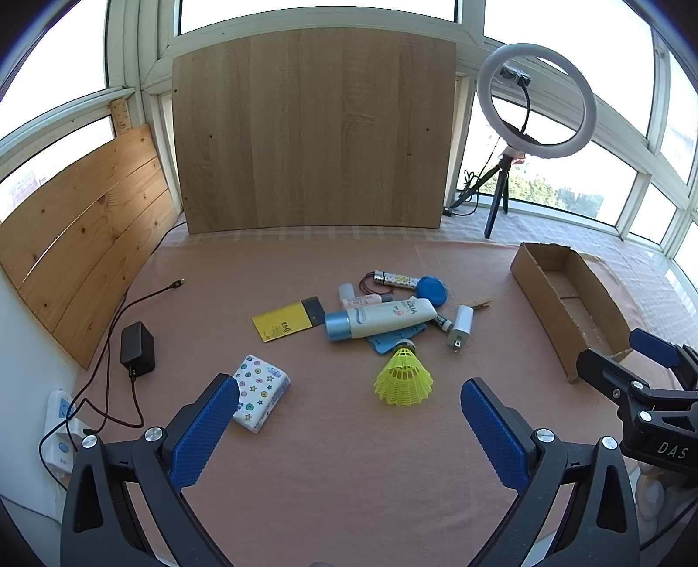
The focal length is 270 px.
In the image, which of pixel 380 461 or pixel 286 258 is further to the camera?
pixel 286 258

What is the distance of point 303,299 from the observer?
0.39 meters

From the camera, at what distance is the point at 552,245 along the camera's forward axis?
1.368 ft

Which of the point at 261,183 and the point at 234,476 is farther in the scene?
the point at 261,183

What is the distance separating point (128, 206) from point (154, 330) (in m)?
0.28

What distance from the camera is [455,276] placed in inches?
17.05

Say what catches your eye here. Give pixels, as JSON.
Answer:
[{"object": "windows", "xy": [567, 182]}]

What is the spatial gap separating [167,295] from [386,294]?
36.5cm

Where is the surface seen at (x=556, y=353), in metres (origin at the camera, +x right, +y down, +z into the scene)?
(0.320, 0.086, 0.323)

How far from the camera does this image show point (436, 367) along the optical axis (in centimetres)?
31.6

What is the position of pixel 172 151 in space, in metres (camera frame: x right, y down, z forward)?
(-0.431, -0.353, 0.471)

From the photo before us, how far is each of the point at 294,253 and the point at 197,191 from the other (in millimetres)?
258

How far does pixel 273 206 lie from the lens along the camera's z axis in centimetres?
49.7

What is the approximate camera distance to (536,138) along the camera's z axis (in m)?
0.39

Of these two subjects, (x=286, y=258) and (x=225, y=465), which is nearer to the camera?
(x=225, y=465)

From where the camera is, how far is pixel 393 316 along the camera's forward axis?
0.33 m

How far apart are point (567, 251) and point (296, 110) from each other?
23.78 inches

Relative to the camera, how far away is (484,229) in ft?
1.74
